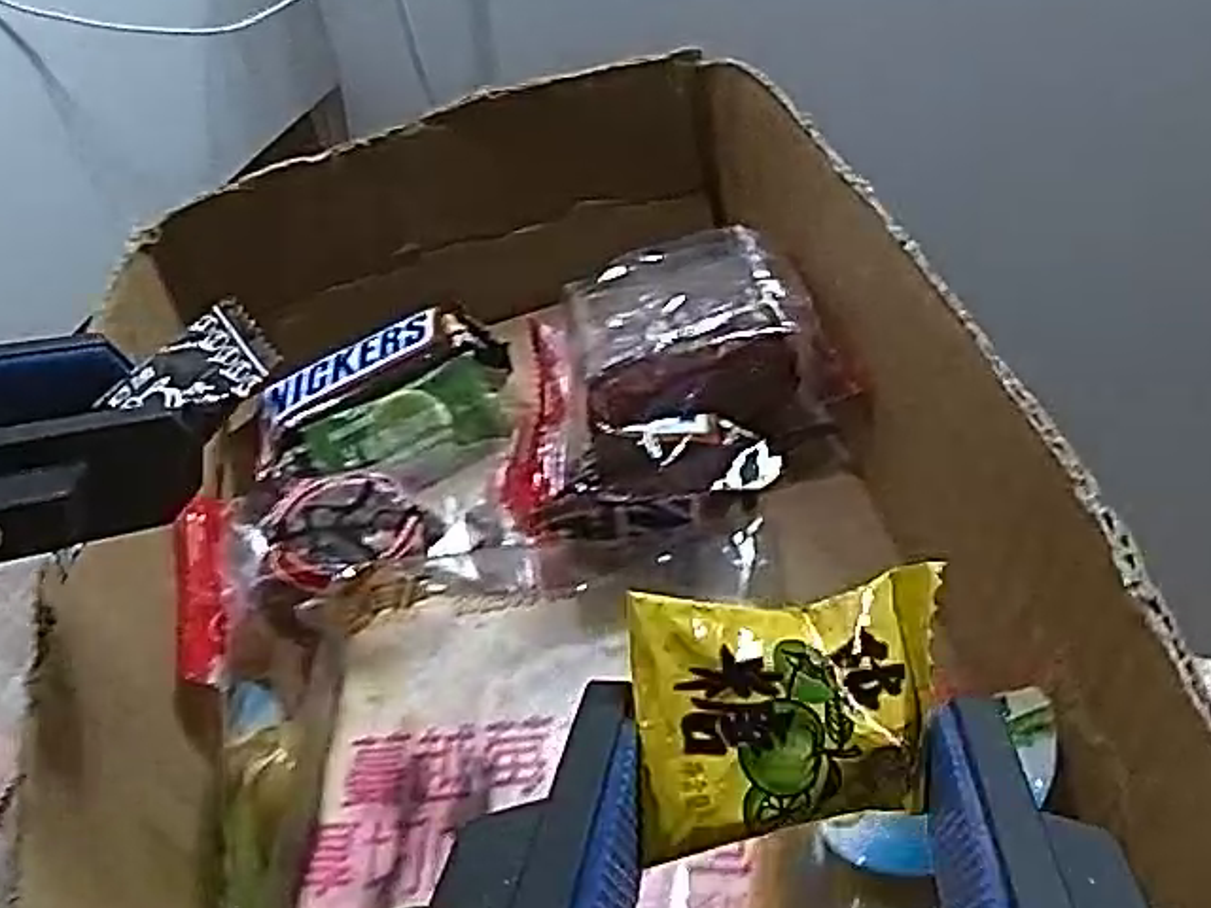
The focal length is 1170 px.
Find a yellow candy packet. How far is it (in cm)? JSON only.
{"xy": [772, 715], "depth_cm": 11.4}
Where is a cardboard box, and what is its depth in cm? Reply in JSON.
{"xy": [509, 193], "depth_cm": 30.4}
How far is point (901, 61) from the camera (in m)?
0.59
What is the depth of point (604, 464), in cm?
19.5
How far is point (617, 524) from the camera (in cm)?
19.6
